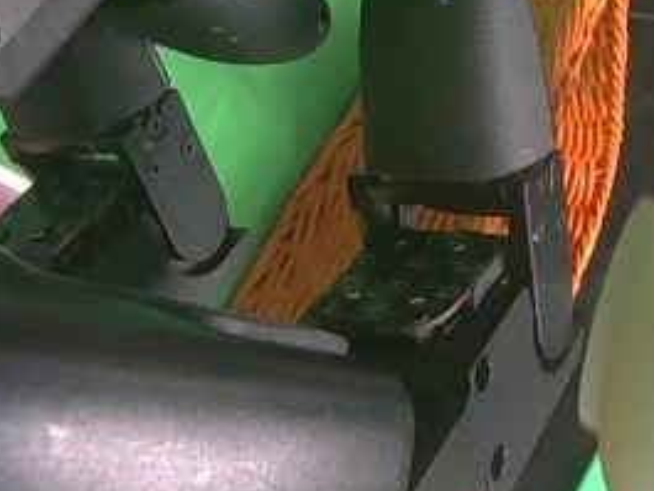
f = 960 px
(1) Find which of the point at (x=605, y=60) and the point at (x=640, y=139) lies farther from the camera. Return JSON.
Solution: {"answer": "point at (x=640, y=139)"}
(2) Which has the larger distance to the camera, the point at (x=588, y=136) or the point at (x=248, y=114)? Return JSON.
Solution: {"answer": "point at (x=588, y=136)"}
(3) distance the point at (x=297, y=114) and the point at (x=605, y=60)
Give it in centimeters. Roughly is fine. Return JSON.
Solution: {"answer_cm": 20}
(4) Is the point at (x=297, y=114) farther from the camera than the point at (x=598, y=176), or is it the other way around? Return JSON.
Solution: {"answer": "point at (x=598, y=176)"}
(5) Find the depth of the point at (x=302, y=218). Give it in centimeters. Roughly is fine. Return JSON.
Solution: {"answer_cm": 35}
(6) Kindly provide the distance between the point at (x=302, y=218) and the point at (x=588, y=136). Give it in centimeters. Roughly is fine. Return JSON.
Solution: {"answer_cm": 21}
